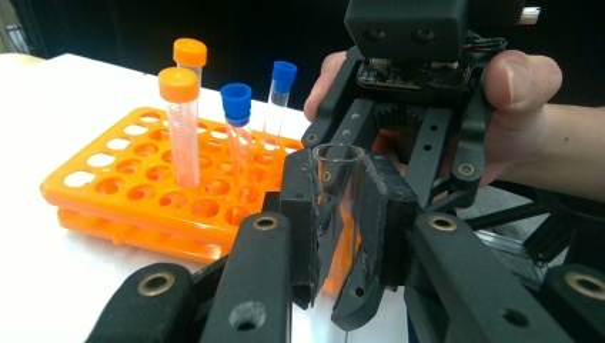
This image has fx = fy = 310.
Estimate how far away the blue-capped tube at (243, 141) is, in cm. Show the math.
Physical size ≈ 1.3 cm
Opposite edges: (230, 143), (253, 141)
Size in the image = √((253 − 230)² + (143 − 141)²) = 23 px
Depth = focal length × physical size / size in the image = 310 × 1.3 / 23 = 17.5 cm
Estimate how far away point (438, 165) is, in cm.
11.7
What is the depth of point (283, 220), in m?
0.071
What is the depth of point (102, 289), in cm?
20.1
